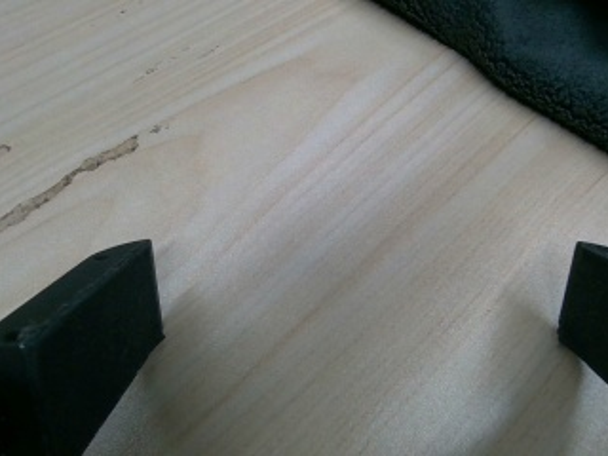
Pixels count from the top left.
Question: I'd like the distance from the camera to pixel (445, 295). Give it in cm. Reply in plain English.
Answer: Relative to the camera, pixel (445, 295) sits at a depth of 10.0 cm.

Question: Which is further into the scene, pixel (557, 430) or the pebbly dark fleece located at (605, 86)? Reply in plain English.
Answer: Out of pixel (557, 430) and the pebbly dark fleece located at (605, 86), the one further from the camera is the pebbly dark fleece located at (605, 86).

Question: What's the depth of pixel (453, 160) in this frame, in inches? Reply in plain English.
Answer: The camera is separated from pixel (453, 160) by 4.6 in.

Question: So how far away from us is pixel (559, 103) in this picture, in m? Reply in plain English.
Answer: Pixel (559, 103) is at a depth of 0.120 m.

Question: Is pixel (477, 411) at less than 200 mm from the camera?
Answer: Yes

